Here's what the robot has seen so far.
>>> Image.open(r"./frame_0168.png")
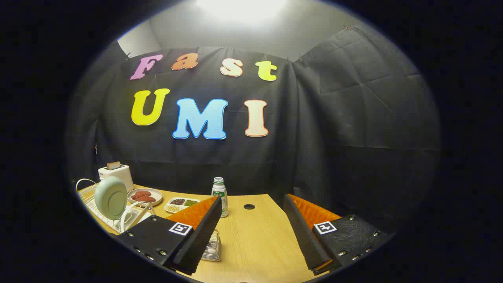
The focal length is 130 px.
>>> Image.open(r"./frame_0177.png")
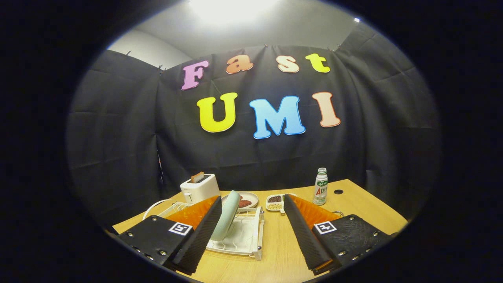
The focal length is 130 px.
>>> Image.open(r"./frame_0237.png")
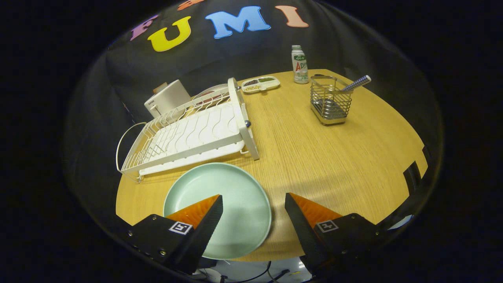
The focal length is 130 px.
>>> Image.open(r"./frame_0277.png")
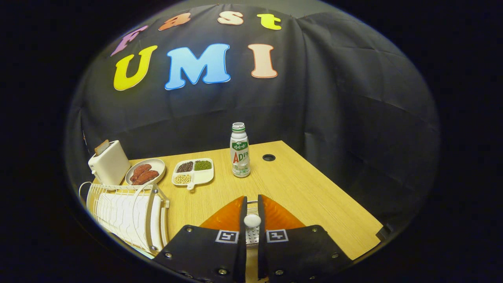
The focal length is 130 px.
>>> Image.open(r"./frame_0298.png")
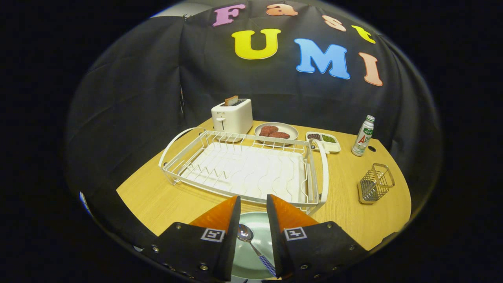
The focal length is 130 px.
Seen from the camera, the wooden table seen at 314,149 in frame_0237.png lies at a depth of 0.213m.
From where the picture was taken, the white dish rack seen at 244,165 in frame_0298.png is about 0.399m away.
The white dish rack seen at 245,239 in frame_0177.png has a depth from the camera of 0.307m.
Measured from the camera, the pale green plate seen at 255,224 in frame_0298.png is 0.218m away.
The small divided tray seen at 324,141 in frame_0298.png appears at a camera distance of 0.509m.
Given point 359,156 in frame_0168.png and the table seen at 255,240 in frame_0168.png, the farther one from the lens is point 359,156 in frame_0168.png.
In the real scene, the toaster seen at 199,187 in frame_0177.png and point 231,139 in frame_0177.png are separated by 0.447m, point to point.
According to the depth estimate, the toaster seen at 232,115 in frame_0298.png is 0.457m from the camera.
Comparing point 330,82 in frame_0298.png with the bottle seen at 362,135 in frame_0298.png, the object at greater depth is point 330,82 in frame_0298.png.
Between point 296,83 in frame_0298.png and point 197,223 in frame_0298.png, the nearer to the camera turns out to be point 197,223 in frame_0298.png.
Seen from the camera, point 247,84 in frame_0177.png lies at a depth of 0.850m.
